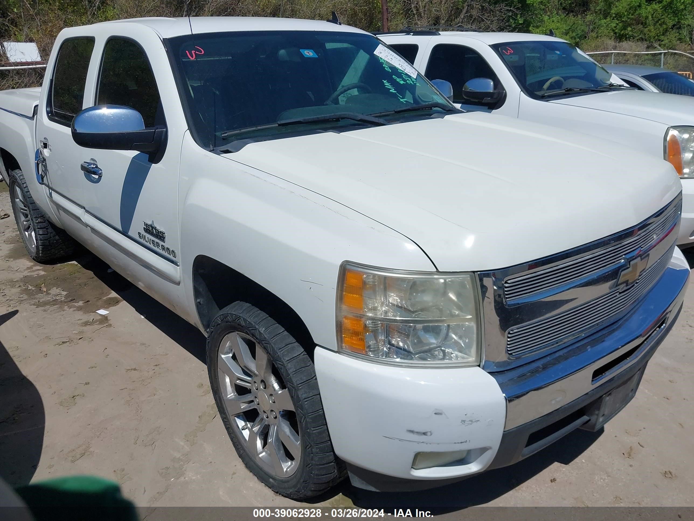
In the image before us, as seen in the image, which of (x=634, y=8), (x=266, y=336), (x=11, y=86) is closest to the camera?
(x=266, y=336)

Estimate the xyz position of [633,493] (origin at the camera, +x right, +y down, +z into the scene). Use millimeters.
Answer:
(1228, 996, 2557)

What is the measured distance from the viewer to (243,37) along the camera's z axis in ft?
10.4

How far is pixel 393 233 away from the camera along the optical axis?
1925 millimetres

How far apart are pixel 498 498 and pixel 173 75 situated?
2437 mm

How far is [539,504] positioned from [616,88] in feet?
14.8

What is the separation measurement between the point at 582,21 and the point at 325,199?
36032 mm

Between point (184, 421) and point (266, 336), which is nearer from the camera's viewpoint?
point (266, 336)

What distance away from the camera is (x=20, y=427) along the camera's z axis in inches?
124

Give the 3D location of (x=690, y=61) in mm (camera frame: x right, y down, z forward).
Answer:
(10247, -5942, 17812)

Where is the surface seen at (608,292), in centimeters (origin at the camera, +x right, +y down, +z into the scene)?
(96, 12, 220)

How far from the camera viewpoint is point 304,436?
2221mm

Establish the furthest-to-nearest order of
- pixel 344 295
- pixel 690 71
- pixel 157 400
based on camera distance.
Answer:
pixel 690 71 > pixel 157 400 > pixel 344 295

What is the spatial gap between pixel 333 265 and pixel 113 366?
2.35 meters

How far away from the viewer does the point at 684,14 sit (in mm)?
31094

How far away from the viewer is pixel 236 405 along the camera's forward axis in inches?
106

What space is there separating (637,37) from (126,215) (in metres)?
34.9

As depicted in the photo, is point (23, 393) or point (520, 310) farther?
point (23, 393)

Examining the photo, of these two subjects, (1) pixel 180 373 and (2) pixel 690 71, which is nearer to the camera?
(1) pixel 180 373

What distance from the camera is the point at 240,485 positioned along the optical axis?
2682mm

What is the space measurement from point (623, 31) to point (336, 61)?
1341 inches

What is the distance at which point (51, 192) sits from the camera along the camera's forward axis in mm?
4203

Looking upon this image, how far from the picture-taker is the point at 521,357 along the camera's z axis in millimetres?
2008
